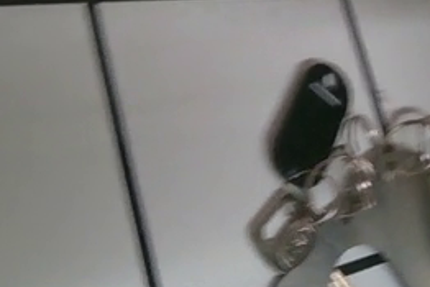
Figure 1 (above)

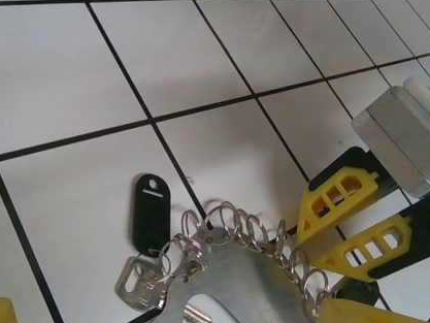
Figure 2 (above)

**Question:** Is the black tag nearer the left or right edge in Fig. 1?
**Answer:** right

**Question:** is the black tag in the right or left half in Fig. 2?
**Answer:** left

